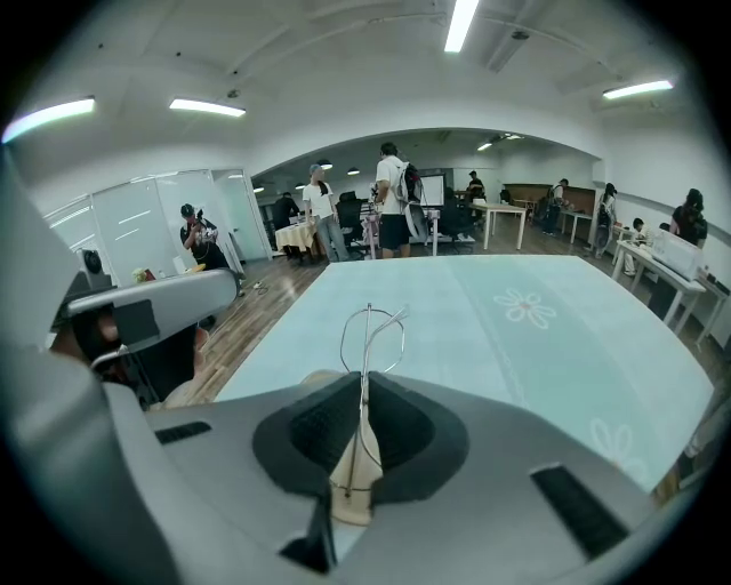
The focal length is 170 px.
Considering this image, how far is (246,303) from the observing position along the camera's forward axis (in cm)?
219.7

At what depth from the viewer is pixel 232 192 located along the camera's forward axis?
9.618 feet

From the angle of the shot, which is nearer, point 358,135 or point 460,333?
point 460,333

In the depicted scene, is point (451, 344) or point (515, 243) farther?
point (515, 243)

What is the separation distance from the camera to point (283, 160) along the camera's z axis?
9.357 ft

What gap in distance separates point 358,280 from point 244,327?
180.7cm

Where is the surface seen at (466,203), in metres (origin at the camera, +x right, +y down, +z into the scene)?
(1.834, -1.542, 2.638)

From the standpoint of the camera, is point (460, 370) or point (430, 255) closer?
point (460, 370)

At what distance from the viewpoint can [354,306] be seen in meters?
0.431

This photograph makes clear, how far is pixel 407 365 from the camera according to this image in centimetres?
26.2

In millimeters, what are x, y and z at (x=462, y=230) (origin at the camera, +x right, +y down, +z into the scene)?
(1507, -921, 2372)

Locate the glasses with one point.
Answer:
(367,342)

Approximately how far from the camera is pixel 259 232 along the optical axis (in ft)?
11.957

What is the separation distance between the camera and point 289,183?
498.5 cm

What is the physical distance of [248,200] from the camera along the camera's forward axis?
3266 mm

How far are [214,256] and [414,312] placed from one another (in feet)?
9.377

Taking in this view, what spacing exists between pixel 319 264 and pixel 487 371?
3.010 meters

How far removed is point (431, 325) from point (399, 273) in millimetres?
258
